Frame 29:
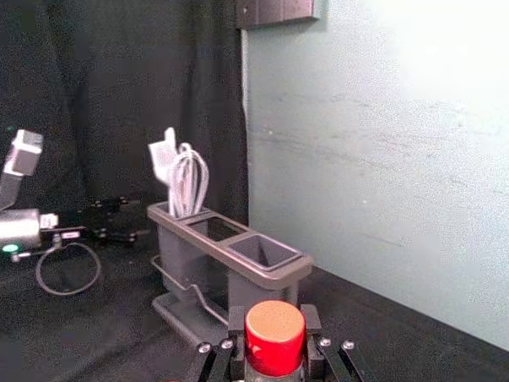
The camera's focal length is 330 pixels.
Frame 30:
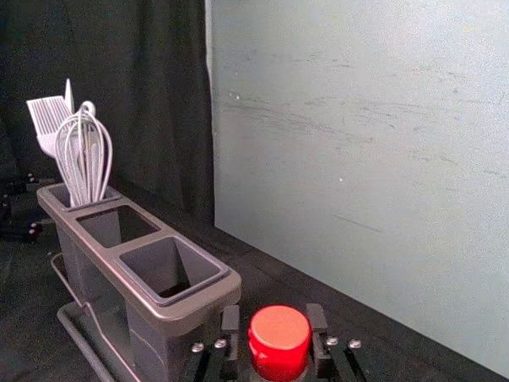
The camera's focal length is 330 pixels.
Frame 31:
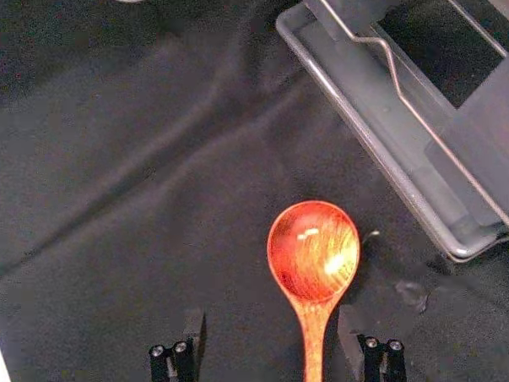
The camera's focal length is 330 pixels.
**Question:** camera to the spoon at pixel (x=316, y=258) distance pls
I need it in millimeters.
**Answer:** 237

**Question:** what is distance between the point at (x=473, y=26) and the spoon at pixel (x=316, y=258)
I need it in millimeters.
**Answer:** 221

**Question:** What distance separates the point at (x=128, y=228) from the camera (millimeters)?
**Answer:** 268

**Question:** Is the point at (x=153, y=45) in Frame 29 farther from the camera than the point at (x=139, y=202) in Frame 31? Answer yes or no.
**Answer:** yes

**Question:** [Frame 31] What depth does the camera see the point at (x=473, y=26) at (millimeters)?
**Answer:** 264

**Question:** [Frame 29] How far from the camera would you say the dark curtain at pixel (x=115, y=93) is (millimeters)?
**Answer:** 879

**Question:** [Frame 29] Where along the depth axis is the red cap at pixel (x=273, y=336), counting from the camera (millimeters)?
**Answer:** 133

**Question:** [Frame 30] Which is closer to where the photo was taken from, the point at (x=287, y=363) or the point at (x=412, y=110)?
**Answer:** point at (x=287, y=363)

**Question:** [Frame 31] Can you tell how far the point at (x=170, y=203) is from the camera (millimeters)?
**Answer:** 269

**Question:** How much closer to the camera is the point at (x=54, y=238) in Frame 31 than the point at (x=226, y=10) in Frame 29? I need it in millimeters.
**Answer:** 664

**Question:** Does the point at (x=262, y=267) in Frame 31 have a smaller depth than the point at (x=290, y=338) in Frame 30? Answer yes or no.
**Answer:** no

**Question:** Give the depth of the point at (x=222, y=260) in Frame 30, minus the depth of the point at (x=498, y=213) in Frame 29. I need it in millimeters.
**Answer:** -148

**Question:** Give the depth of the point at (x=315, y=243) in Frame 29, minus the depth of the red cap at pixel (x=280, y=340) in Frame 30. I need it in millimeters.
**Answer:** 857

